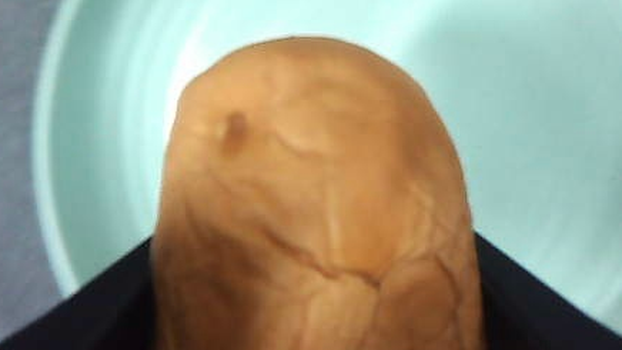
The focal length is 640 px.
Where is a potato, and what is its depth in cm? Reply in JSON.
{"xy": [314, 260], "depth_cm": 8.1}
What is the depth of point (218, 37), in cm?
20.9
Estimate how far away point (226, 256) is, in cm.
8.4
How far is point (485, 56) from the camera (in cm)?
19.7
